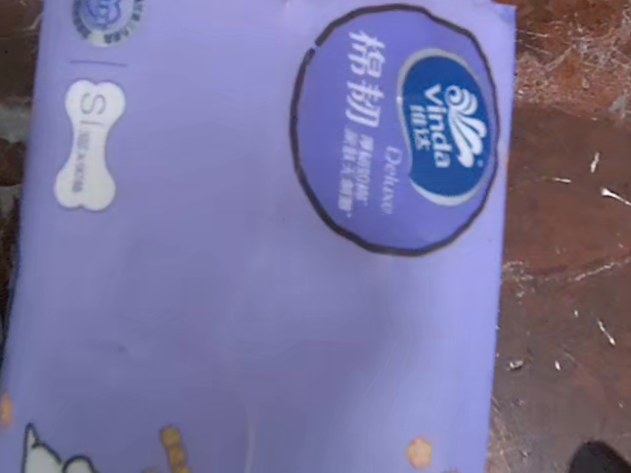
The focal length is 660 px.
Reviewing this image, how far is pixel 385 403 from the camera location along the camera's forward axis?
0.434 ft

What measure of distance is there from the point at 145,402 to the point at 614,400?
155mm

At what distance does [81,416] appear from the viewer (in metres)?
0.119

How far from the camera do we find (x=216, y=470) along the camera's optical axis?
124 millimetres

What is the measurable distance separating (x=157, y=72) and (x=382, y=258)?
0.053m

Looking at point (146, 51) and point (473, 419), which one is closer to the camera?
point (146, 51)

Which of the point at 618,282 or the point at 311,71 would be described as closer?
the point at 311,71

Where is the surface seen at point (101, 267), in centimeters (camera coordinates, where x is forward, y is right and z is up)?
(11.7, -3.9, -0.5)

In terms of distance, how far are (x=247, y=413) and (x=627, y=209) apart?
0.479 ft

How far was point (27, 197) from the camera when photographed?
11.8cm

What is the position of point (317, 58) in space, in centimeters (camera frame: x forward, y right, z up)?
(12.2, 0.0, 3.2)

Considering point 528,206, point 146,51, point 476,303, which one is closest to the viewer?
point 146,51

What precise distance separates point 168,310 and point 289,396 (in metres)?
0.026

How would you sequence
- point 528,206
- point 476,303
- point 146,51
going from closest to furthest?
1. point 146,51
2. point 476,303
3. point 528,206

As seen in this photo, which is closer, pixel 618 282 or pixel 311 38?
pixel 311 38

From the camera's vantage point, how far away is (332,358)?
12.8 centimetres

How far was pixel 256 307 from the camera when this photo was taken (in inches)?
4.86

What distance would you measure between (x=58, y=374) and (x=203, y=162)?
43 millimetres

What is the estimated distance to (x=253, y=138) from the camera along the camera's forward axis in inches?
4.73

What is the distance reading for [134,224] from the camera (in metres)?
0.117

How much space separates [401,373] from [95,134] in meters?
0.071

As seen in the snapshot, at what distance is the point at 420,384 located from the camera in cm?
13.4

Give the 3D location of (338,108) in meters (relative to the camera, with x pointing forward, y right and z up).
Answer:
(0.124, 0.004, 0.023)
